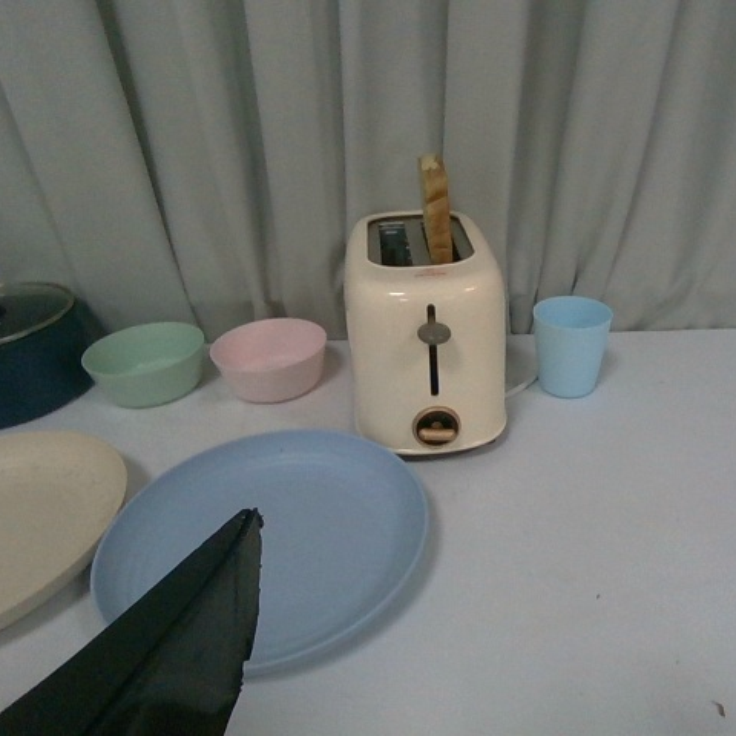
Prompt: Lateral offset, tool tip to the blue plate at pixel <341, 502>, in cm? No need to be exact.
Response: 8cm to the left

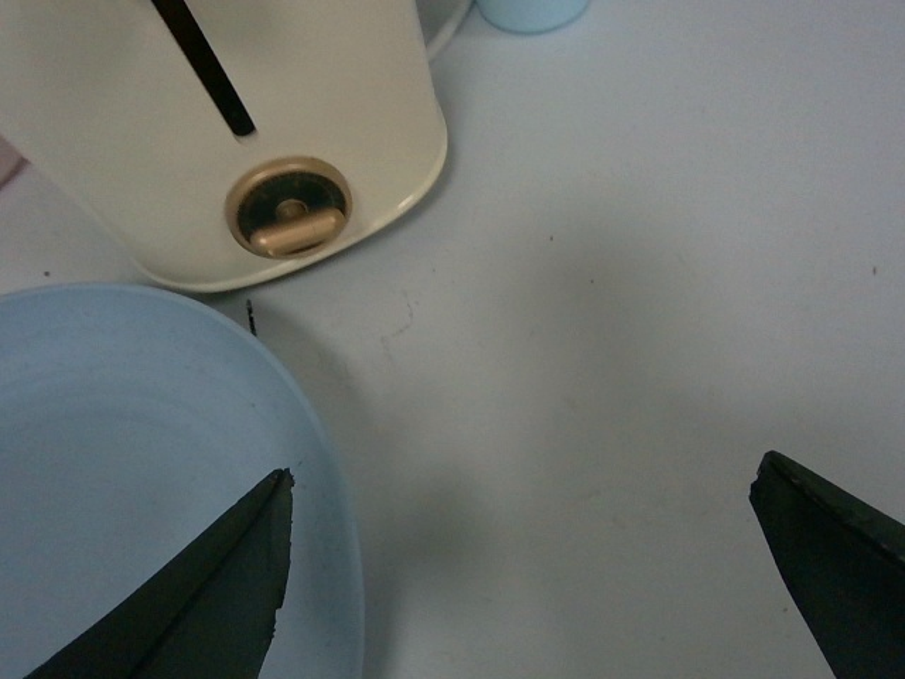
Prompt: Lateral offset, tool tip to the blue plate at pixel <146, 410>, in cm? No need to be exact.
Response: 12cm to the left

